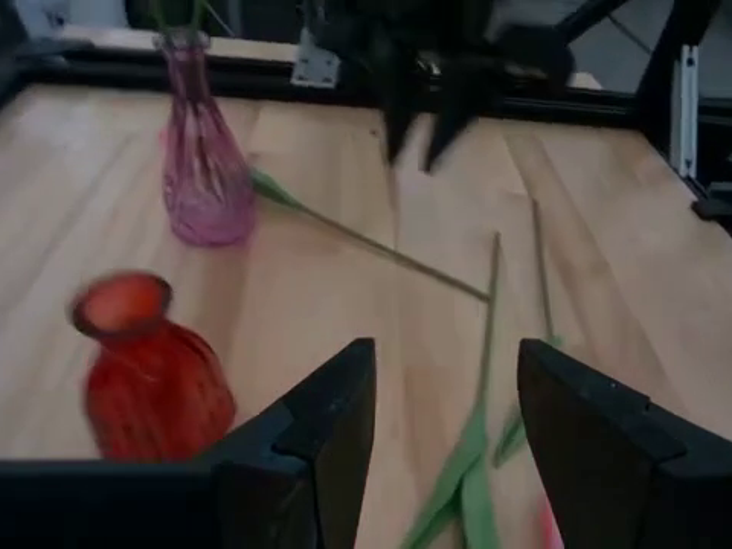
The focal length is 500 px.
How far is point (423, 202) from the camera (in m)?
0.466
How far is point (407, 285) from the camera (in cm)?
38.3
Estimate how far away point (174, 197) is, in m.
0.369
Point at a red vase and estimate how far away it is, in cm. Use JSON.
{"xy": [159, 398], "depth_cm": 22.1}
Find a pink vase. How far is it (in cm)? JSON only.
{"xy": [208, 170], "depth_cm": 36.1}
